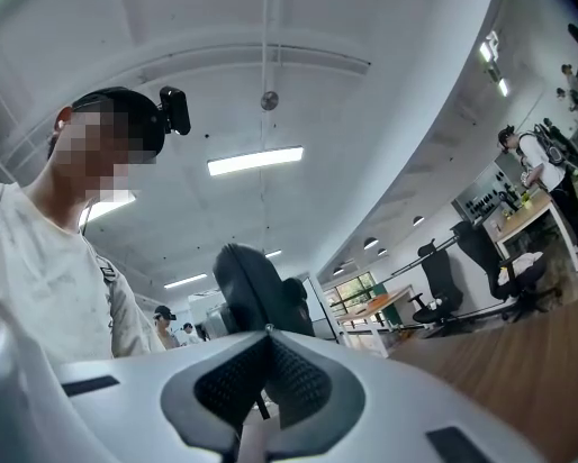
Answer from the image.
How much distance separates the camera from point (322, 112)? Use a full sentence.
Along the camera's viewing axis, point (322, 112) is 99.2 in out.

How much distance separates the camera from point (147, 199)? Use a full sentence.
Along the camera's viewing axis, point (147, 199) is 99.0 in out.

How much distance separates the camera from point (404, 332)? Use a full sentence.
Along the camera's viewing axis, point (404, 332) is 93.9 in out.

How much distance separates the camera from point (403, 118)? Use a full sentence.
Along the camera's viewing axis, point (403, 118) is 71.7 in out.

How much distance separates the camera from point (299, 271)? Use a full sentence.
Along the camera's viewing axis, point (299, 271) is 225.3 in out.

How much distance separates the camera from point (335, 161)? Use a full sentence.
Along the camera's viewing axis, point (335, 161) is 130.6 in out.

